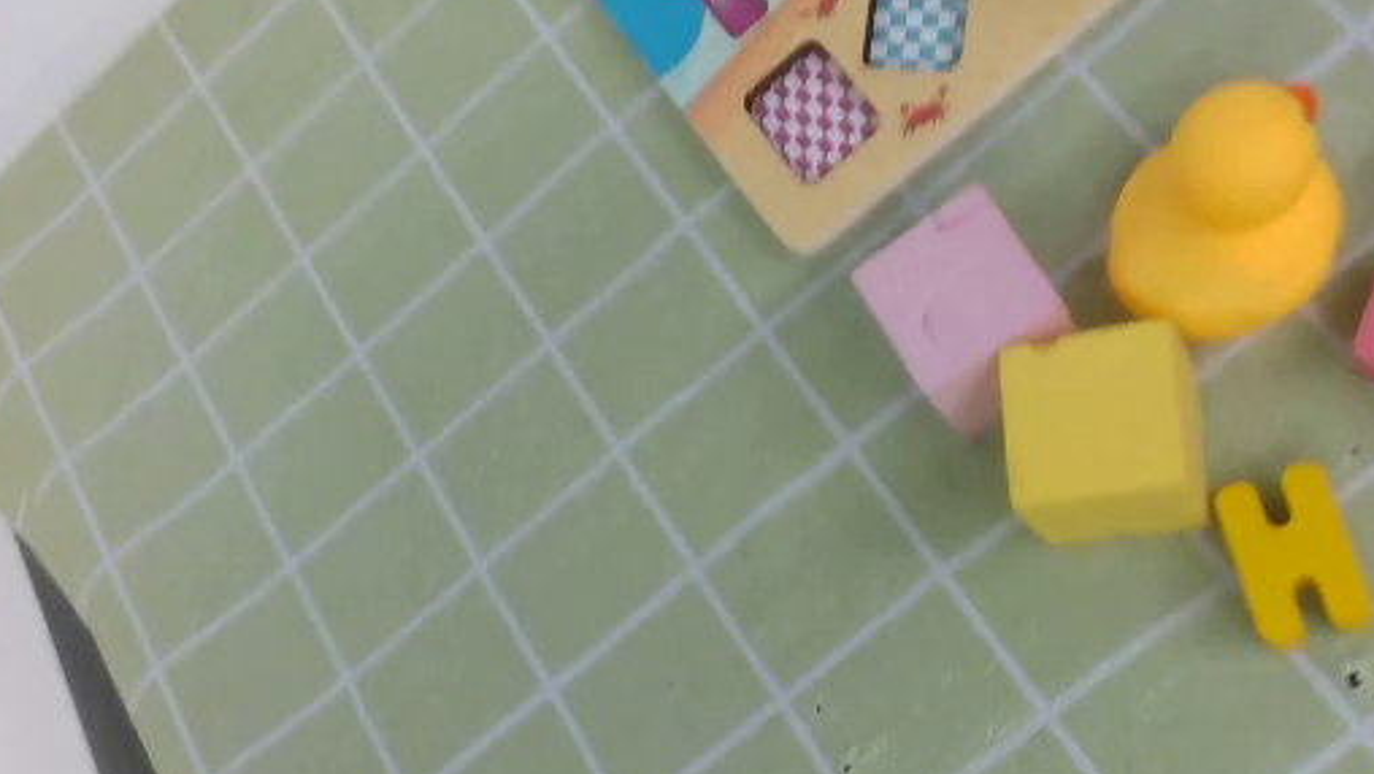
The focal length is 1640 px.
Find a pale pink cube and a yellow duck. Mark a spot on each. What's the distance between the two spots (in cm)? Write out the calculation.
Pale pink cube: at (958, 290), depth ≈ 36.0 cm
Yellow duck: at (1229, 217), depth ≈ 33.0 cm
Gap in the image plane ≈ 5.0 cm
Depth gap = 36.0 - 33.0 = 3.0 cm
Distance = sqrt(gap in the image plane^2 + depth gap^2) = sqrt(5.0^2 + 3.0^2) = 5.8 cm
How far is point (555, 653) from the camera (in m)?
0.420
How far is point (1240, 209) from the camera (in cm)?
32.8
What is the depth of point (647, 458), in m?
0.425
